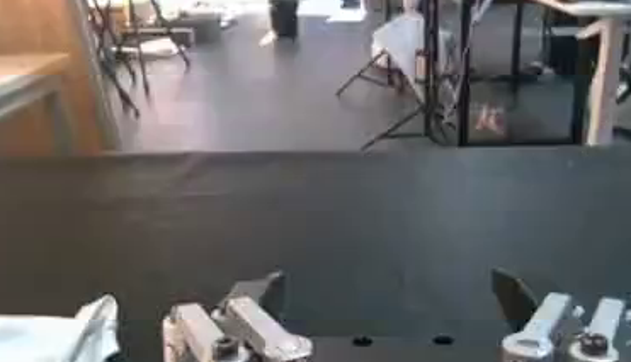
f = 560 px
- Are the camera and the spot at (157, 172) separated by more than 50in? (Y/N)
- N
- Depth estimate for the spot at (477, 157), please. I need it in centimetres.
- around 62.6cm
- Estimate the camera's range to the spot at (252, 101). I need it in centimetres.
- around 357.7cm
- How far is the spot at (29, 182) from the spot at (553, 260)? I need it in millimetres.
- around 563mm
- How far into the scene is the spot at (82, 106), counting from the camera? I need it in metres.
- around 1.284m
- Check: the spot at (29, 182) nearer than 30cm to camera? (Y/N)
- N
